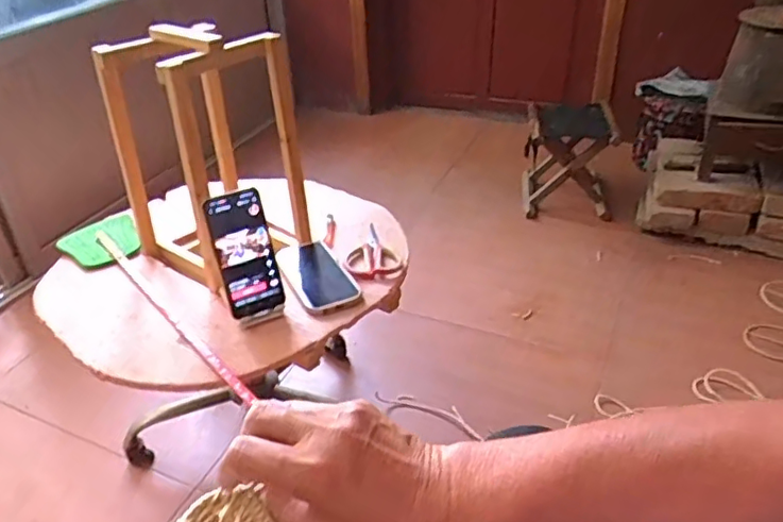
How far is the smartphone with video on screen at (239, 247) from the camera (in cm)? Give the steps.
Opposite edges: (228, 193), (262, 320)
Physical span across the view ≈ 17.2 cm
Apparent span = √((262 − 228)² + (320 − 193)²) = 131 px
Focal length ≈ 620 px
Distance from the camera = focal length × physical span ÷ apparent span = 620 × 17.2 ÷ 131 = 81.4 cm
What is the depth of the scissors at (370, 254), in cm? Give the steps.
Opposite edges: (369, 225), (404, 268)
Physical span across the view ≈ 8.6 cm
Apparent span = √((404 − 369)² + (268 − 225)²) = 55 px
Distance from the camera = focal length × physical span ÷ apparent span = 620 × 8.6 ÷ 55 = 96.9 cm
